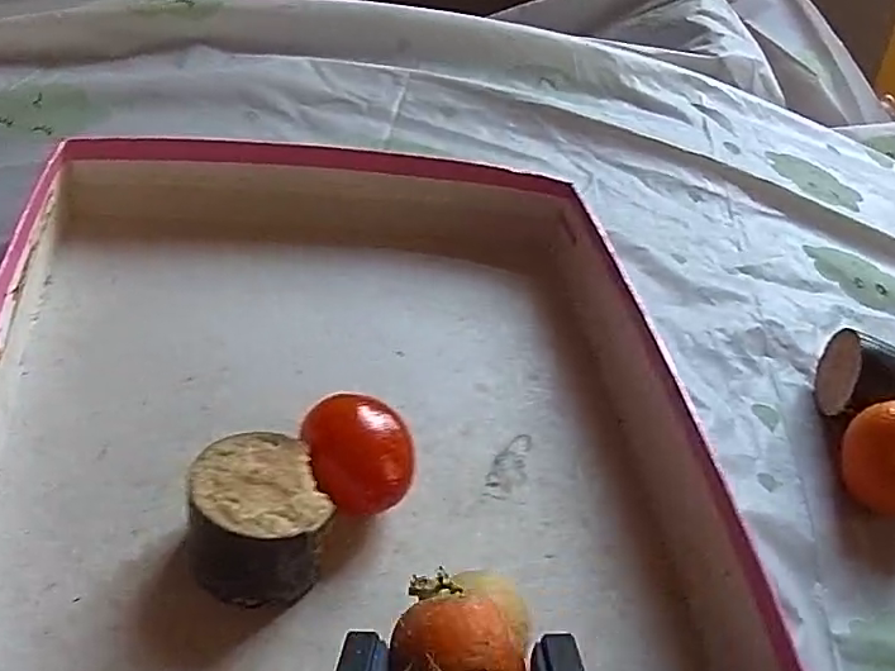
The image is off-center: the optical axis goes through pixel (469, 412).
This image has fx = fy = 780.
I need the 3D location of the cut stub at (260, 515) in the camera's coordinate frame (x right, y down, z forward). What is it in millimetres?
(-42, 14, 161)

